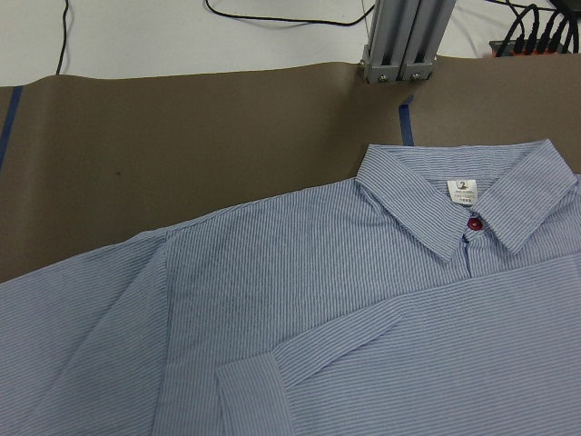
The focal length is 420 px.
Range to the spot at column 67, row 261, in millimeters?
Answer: 360 mm
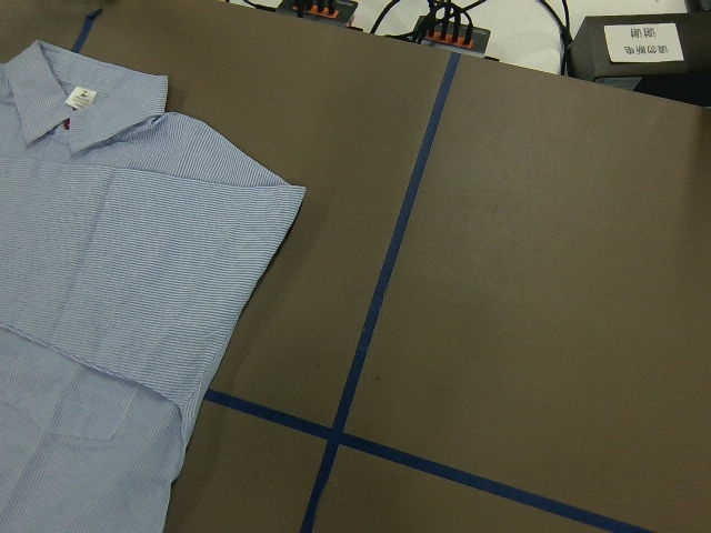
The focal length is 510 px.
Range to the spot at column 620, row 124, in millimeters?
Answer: 503 mm
